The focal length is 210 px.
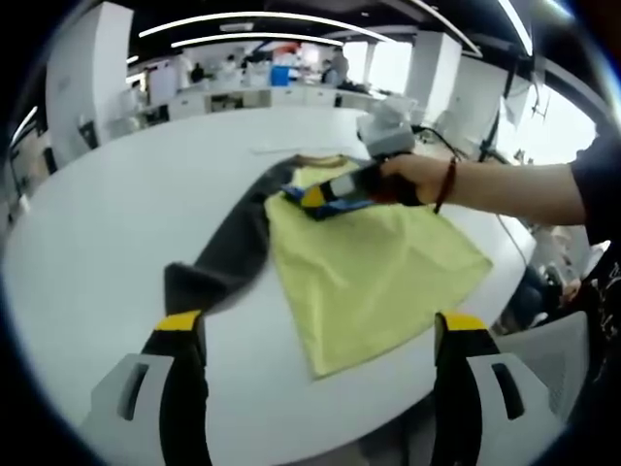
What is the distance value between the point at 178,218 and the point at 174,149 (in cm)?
36.0

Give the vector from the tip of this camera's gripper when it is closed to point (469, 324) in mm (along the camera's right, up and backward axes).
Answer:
(81, 1, 47)

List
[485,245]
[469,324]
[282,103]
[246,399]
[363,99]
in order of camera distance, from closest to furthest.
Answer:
[469,324], [246,399], [485,245], [282,103], [363,99]

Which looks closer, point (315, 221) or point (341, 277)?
point (341, 277)

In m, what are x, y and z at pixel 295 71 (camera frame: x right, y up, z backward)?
(-0.608, 4.173, -4.289)

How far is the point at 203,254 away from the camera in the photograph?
245mm

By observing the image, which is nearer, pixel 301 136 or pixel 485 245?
pixel 485 245

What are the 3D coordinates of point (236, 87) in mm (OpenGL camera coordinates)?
(-889, 1526, -1725)

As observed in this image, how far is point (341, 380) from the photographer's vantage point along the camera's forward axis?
0.161 m

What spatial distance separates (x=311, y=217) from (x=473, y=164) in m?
0.245

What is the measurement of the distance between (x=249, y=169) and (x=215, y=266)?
10.23 inches

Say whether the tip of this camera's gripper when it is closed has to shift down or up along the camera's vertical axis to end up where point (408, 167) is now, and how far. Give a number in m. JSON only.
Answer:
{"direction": "up", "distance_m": 0.124}

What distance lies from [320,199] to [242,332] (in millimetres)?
202

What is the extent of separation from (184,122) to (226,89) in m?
1.424

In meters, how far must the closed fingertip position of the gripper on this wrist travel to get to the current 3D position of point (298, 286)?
0.114

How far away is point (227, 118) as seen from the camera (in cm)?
72.5

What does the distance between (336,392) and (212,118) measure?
3.267ft

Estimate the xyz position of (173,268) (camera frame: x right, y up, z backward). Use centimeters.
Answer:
(-18.7, -5.1, -21.5)

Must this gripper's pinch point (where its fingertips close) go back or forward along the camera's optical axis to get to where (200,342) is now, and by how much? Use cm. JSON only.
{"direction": "back", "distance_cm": 4.5}

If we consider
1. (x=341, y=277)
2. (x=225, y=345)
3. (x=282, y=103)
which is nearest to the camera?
(x=225, y=345)

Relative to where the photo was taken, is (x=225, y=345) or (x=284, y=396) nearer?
(x=284, y=396)

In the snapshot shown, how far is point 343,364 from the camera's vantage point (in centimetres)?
17.3

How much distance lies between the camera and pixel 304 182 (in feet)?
1.264

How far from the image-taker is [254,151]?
1.607 ft

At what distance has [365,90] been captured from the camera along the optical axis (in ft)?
7.691

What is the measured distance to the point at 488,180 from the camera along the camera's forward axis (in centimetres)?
17.5

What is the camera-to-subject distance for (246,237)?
0.269m
